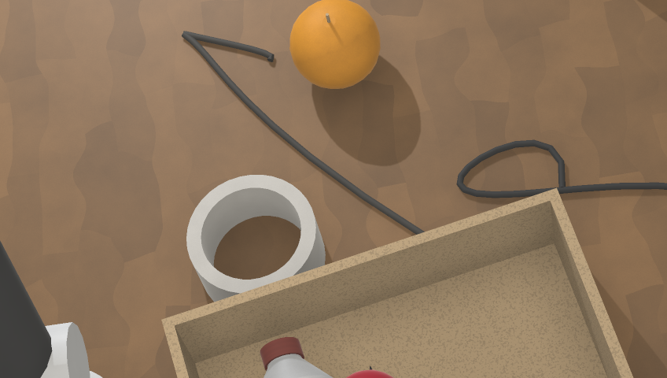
Q: distance camera the spot at (345, 177)
Answer in m.
A: 1.49 m
Q: Roughly how far is the spot at (274, 122) from the spot at (562, 327) in the actual scene? Answer in m.
A: 0.29 m
Q: is the camera less than 0.8 m away from the spot at (274, 122)
Answer yes or no.
A: No
Q: Find the distance between the spot at (462, 365) and the camera. Answer in m.
A: 1.40 m
